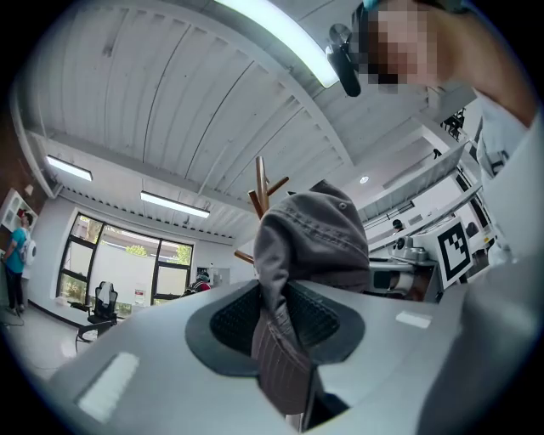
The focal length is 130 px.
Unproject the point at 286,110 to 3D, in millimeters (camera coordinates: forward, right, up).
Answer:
(1246, 163, 1247)

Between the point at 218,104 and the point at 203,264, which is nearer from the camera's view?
the point at 218,104

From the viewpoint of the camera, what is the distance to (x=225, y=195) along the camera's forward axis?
2.358 m

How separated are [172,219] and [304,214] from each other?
387.4cm

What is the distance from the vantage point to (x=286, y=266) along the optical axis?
103 millimetres

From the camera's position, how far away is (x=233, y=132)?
4.581 feet

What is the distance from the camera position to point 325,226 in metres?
0.110

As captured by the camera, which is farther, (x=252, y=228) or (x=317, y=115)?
(x=252, y=228)

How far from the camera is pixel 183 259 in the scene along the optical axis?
3275mm

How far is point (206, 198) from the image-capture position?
2.110 meters

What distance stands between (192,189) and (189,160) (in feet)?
1.617

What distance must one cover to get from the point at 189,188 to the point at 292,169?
1.736m

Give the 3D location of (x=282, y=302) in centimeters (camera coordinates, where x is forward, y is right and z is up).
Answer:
(9.5, 0.8, -7.1)

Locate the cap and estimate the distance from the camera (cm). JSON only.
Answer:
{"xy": [310, 255], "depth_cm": 10.4}

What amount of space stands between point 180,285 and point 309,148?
450.2 cm

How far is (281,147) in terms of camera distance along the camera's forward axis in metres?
1.682

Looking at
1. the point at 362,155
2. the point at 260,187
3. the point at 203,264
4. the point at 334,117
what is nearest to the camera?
the point at 260,187

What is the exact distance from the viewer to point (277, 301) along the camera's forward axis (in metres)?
0.094
